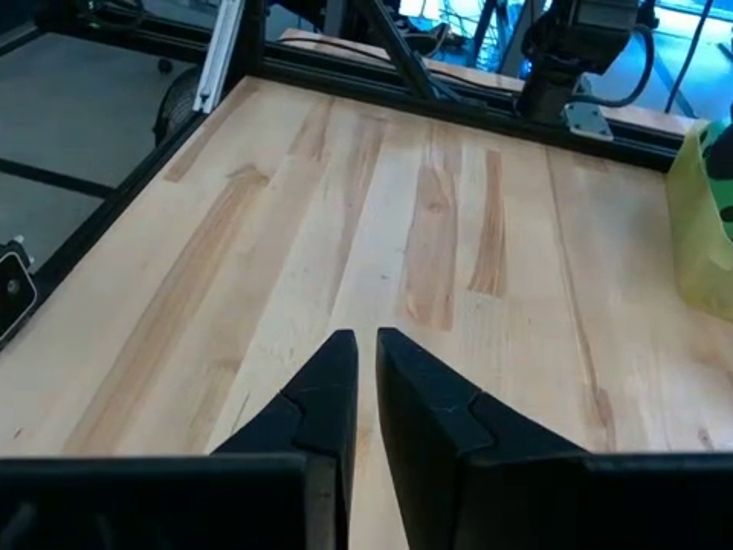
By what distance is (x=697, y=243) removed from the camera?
446 mm

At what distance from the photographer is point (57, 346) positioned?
295 millimetres

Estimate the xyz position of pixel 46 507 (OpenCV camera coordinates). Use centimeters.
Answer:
(-2.2, 1.6, 3.3)

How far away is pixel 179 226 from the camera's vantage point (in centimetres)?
39.1

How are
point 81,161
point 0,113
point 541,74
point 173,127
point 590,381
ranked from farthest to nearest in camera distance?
1. point 0,113
2. point 81,161
3. point 541,74
4. point 173,127
5. point 590,381

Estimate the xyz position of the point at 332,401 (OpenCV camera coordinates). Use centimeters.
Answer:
(-0.5, 1.8, 7.2)

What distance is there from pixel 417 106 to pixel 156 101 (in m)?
1.94

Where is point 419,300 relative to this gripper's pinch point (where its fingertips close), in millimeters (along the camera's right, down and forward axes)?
(37, 1, 274)

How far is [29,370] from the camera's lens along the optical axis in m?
0.28

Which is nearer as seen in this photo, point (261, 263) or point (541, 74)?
point (261, 263)

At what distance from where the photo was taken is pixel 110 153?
1830 mm

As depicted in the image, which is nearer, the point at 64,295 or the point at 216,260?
the point at 64,295

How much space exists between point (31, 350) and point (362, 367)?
8.14 inches

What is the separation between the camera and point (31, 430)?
25.6 cm

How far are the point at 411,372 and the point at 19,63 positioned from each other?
2868mm

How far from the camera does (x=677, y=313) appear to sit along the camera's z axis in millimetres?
429

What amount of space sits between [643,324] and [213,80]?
0.47 m

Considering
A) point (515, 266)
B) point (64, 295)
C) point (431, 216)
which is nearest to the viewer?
point (64, 295)

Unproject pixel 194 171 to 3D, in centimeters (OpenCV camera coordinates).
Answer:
(-15.8, -9.4, 44.6)

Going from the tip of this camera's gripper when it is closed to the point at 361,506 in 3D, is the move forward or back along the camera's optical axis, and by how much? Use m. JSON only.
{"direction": "forward", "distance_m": 0.157}

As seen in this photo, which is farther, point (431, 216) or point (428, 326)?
point (431, 216)

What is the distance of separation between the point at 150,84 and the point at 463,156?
2184mm

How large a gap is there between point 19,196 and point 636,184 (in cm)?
177.9

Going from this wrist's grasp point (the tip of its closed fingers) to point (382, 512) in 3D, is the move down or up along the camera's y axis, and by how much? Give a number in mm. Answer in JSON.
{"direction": "down", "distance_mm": 108}

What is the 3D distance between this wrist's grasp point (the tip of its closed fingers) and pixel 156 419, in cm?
21.6

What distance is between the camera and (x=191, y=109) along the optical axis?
52.3 cm

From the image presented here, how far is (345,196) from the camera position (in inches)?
18.16
